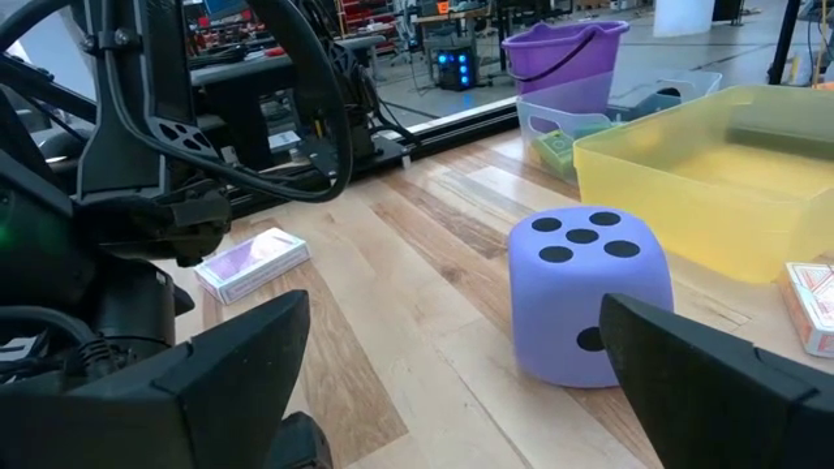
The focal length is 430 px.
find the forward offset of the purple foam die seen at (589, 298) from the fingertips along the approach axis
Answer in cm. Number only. 8.7
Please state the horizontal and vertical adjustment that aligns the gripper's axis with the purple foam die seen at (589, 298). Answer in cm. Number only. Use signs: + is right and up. [7.3, -4.6]
